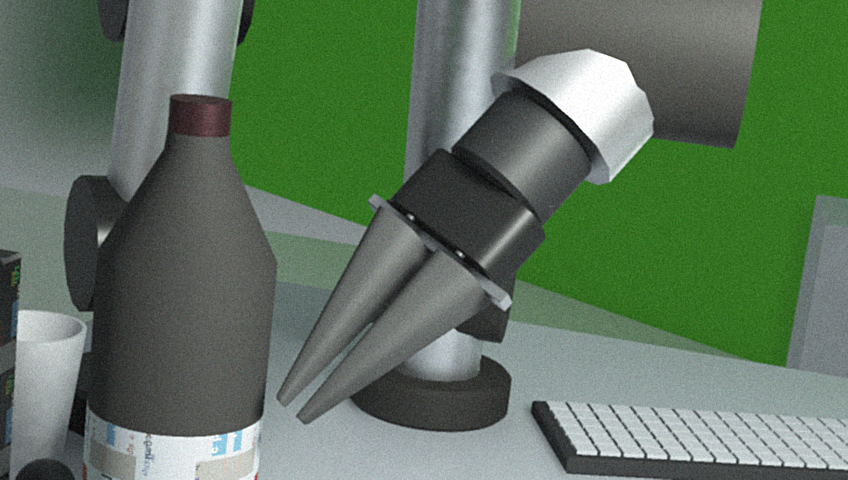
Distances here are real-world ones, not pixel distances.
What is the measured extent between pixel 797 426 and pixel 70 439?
0.607 meters

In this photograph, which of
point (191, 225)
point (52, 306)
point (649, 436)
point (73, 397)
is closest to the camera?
point (191, 225)

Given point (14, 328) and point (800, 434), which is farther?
point (800, 434)

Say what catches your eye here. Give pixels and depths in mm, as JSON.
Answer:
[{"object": "keyboard", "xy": [691, 443], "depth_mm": 1169}]

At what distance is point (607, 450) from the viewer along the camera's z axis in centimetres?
113.1

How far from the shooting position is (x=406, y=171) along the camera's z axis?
45.75 inches

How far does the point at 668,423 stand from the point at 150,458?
62.3 cm

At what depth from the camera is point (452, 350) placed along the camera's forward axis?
1.188 meters

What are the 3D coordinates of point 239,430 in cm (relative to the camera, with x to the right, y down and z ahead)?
(-9.0, 9.3, 70.6)

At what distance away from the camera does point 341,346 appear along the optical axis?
2.334 feet

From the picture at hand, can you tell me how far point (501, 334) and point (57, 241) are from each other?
4.104 metres

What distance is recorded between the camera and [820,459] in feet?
3.831

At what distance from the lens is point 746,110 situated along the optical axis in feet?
14.961

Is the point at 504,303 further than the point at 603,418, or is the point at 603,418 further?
the point at 603,418

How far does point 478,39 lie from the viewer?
42.80 inches

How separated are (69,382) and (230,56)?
0.257 m

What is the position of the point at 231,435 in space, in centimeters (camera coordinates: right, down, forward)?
(-9.3, 9.5, 70.3)

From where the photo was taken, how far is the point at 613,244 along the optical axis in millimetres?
4974
